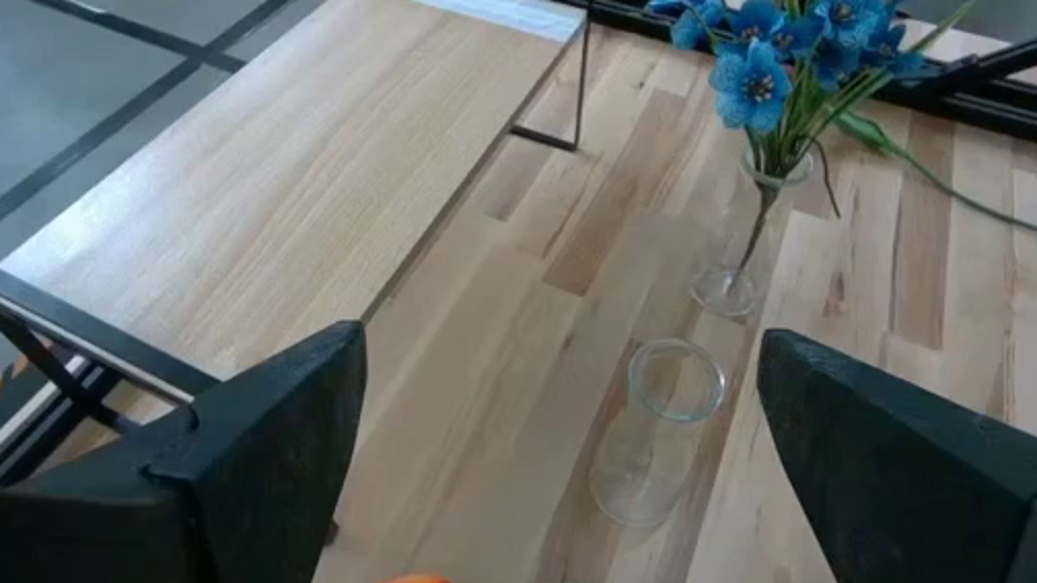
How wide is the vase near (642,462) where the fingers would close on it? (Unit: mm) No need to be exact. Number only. 56
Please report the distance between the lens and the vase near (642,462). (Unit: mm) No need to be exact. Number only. 446
